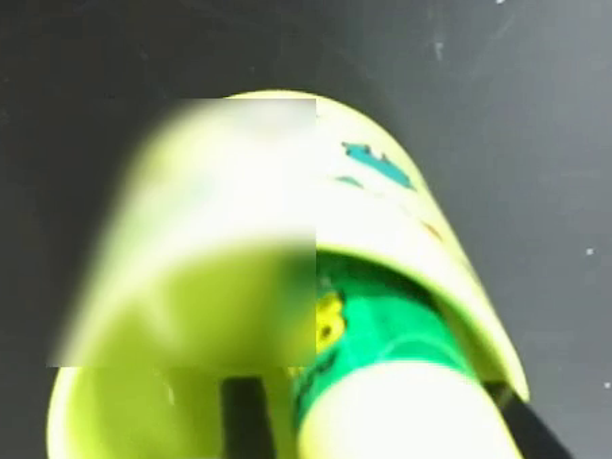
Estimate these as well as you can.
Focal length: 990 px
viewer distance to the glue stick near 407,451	13.0cm
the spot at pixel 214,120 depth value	24.0cm
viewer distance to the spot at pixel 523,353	27.8cm
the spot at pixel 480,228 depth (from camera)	26.4cm
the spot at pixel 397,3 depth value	24.2cm
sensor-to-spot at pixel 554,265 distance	26.9cm
